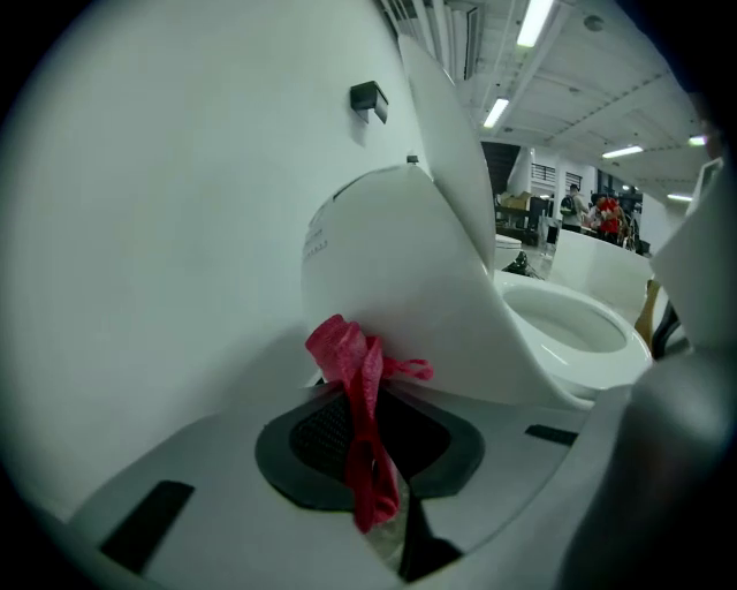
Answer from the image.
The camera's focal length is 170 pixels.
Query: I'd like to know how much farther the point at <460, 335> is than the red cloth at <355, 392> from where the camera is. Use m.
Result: 0.021 metres
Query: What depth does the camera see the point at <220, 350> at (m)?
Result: 0.241 metres
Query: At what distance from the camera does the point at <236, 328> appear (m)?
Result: 0.269 metres
